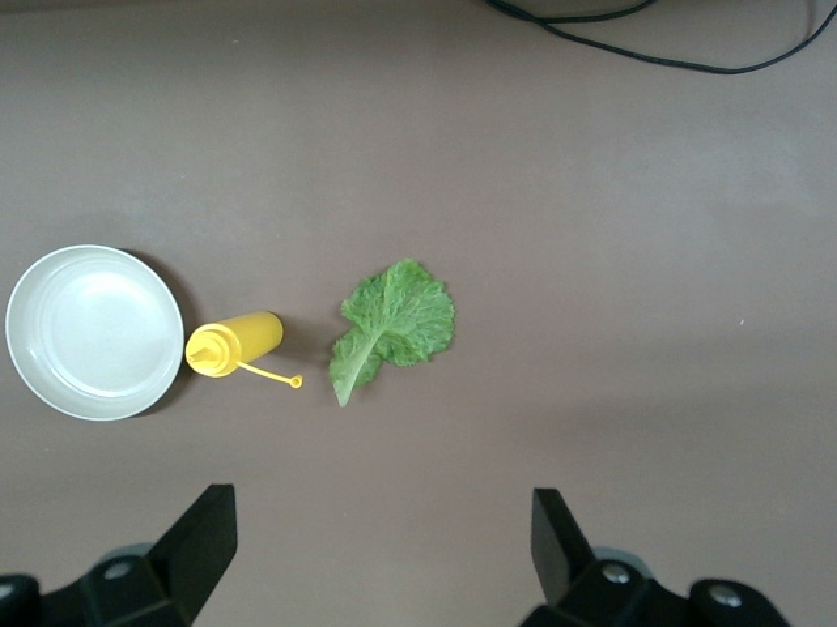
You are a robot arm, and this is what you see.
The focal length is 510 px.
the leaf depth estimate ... 558 millimeters
